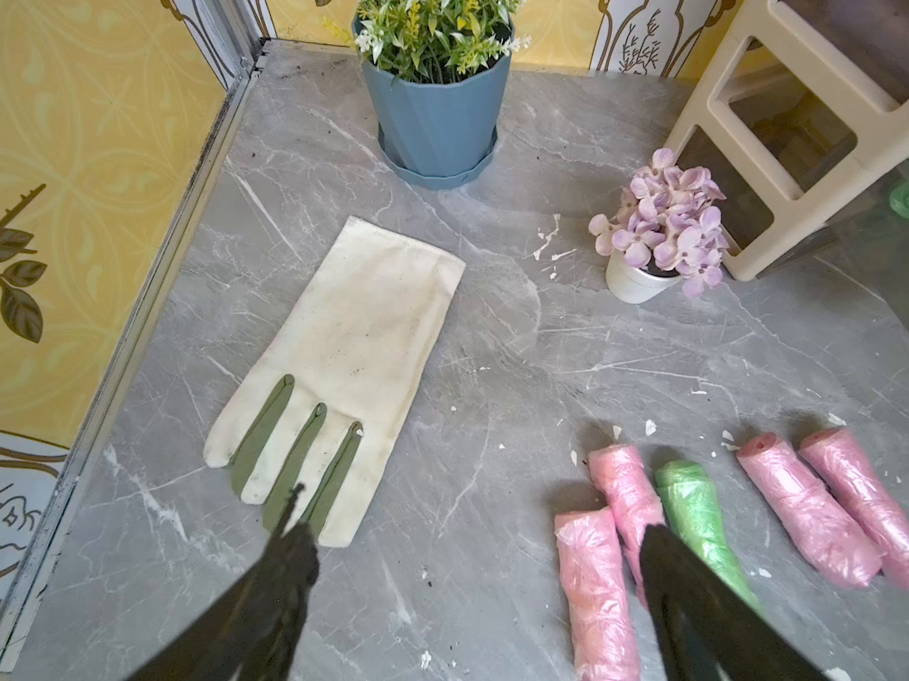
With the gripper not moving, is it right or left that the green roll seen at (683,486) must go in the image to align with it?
left

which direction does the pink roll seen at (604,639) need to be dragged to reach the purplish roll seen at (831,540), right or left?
right

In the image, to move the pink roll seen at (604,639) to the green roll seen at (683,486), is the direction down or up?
up

